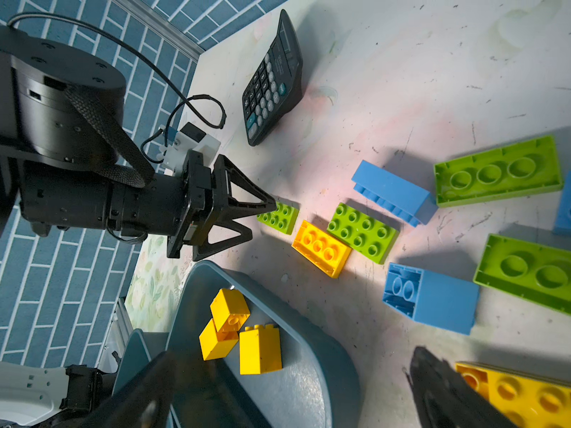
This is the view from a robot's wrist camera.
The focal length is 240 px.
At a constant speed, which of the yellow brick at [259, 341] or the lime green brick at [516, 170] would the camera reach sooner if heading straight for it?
the lime green brick
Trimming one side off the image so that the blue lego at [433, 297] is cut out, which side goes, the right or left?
right
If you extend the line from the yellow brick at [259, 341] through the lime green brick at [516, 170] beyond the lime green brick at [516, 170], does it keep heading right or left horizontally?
right
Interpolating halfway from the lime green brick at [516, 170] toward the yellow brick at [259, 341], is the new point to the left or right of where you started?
left
